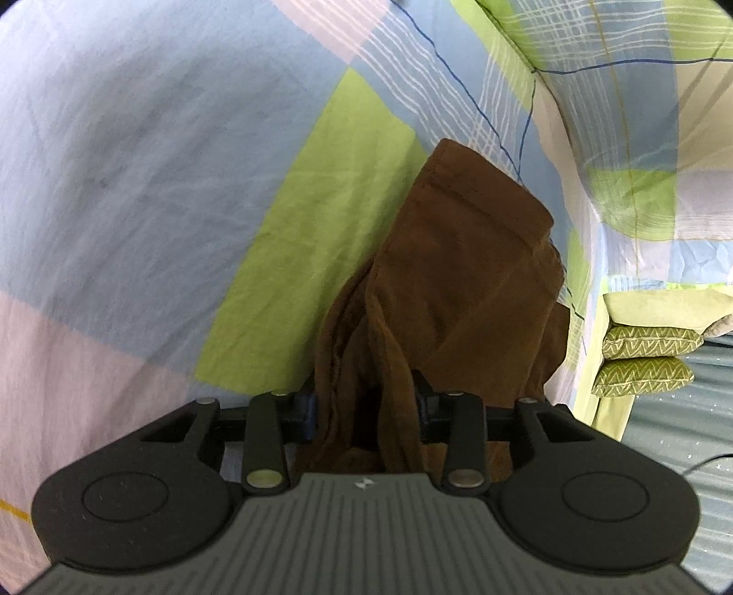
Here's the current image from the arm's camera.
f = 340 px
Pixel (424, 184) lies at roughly 14.9 cm from the camera.
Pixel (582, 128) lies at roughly 28.7 cm from the camera.
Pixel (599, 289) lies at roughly 55.9 cm from the camera.
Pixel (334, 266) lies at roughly 13.4 cm from the camera.
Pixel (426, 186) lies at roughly 15.0 cm from the camera.
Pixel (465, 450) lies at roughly 6.9 cm from the camera.
